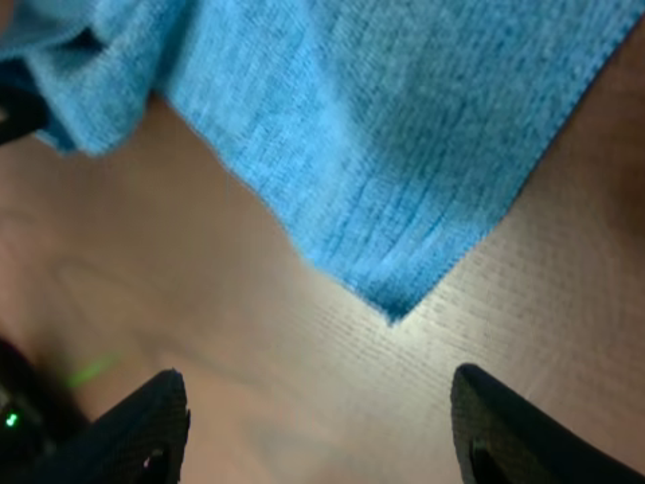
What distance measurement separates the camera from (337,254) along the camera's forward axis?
0.153 metres

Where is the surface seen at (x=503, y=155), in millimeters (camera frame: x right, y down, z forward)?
(50, -24, 121)

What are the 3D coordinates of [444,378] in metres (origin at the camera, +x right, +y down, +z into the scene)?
(0.045, 0.050, 0.161)

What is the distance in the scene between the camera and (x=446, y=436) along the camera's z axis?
0.556 ft

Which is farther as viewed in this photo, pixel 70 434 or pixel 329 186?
pixel 70 434

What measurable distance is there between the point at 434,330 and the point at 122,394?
26.9 cm

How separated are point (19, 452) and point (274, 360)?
1.077 feet

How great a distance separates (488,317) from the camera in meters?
0.145

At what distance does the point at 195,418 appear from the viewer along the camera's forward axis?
0.900ft

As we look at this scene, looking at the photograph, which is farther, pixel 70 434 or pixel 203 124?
pixel 70 434

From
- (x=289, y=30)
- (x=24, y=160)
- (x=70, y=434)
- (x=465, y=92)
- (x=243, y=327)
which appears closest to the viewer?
(x=465, y=92)

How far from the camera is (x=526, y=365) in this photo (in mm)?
143

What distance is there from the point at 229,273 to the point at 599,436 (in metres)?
0.157

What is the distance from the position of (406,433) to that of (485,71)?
0.460ft

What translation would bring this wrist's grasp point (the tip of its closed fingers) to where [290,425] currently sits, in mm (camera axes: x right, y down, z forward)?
(-13, 59, 127)

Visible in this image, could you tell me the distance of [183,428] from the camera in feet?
0.312

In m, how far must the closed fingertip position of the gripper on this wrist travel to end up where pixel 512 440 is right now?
0.042

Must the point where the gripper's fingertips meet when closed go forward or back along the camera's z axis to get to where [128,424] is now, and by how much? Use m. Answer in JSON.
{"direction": "back", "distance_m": 0.027}

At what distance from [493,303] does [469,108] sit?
0.063 meters

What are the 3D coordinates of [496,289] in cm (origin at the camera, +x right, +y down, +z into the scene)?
(5.5, 1.5, 14.0)

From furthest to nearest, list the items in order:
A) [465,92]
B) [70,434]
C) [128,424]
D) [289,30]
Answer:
[70,434] > [289,30] > [465,92] > [128,424]

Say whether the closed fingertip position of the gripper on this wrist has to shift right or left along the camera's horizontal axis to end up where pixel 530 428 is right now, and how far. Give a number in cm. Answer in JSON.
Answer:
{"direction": "right", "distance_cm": 3.4}

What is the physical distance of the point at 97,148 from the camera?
18.7 centimetres

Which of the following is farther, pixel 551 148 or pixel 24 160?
pixel 24 160

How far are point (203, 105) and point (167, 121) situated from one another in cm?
3.6

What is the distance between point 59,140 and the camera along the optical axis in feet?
0.707

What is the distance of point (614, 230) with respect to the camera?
4.62 inches
